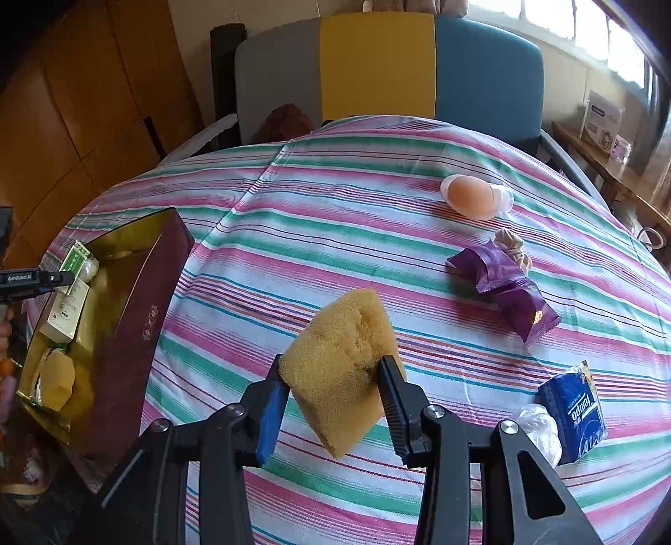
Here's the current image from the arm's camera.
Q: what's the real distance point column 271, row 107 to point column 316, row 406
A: 40.1 inches
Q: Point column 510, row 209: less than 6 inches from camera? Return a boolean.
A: false
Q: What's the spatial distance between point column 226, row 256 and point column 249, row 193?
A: 5.1 inches
